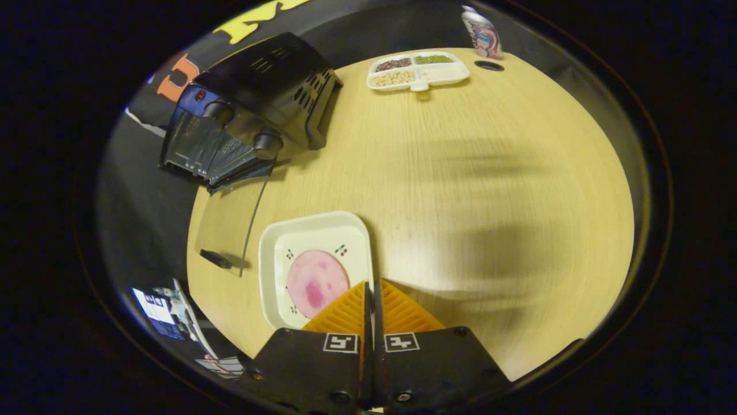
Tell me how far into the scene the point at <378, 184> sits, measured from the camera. ~0.180 meters
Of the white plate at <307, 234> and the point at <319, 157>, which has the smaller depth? the white plate at <307, 234>
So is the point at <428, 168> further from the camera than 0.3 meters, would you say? no
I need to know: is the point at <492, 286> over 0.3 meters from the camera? no
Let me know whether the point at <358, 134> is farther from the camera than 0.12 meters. yes
